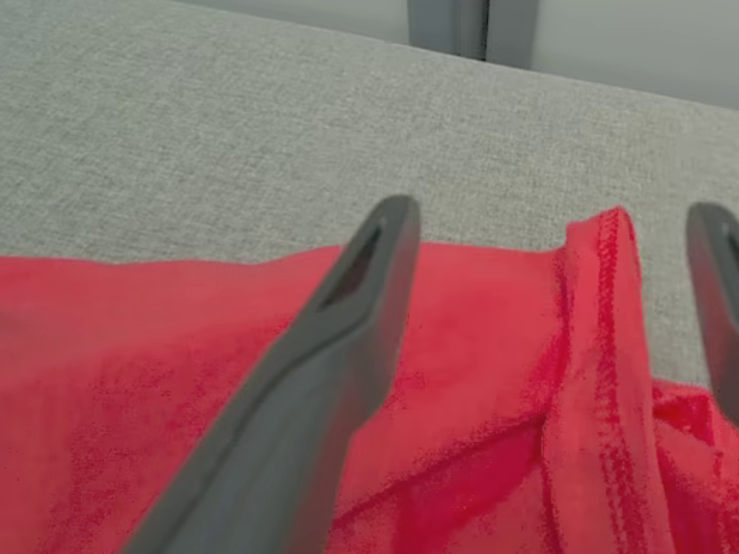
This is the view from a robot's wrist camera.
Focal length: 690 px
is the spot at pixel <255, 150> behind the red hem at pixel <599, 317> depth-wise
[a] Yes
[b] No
[a] Yes
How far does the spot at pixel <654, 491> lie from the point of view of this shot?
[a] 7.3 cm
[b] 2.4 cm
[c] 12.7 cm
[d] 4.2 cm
[c] 12.7 cm
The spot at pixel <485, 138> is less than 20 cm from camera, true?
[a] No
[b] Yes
[a] No
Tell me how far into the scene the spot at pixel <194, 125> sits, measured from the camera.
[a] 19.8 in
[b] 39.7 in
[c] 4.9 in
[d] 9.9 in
[d] 9.9 in
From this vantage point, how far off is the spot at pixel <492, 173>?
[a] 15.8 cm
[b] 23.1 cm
[b] 23.1 cm
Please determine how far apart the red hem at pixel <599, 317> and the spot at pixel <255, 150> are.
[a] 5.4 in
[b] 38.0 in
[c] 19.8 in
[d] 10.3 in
[a] 5.4 in
